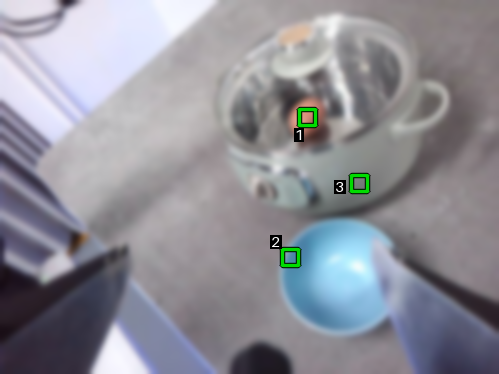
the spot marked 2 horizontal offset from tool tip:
right: 4 centimetres
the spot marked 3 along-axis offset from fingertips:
24 centimetres
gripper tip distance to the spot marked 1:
35 centimetres
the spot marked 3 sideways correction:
right: 11 centimetres
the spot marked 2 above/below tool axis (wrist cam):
down: 14 centimetres
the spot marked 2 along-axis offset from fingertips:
21 centimetres
